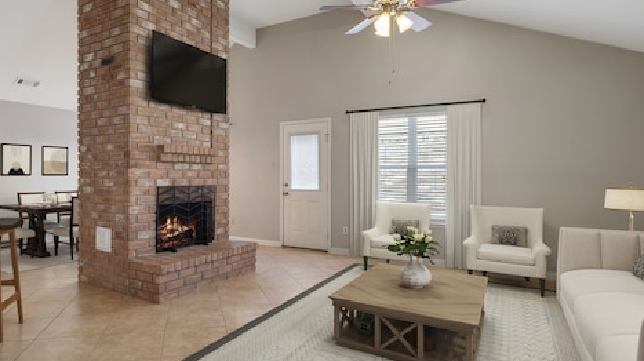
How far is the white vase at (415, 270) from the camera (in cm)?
292.8
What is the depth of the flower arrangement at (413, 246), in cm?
296.3
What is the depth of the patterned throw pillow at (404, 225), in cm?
498.0
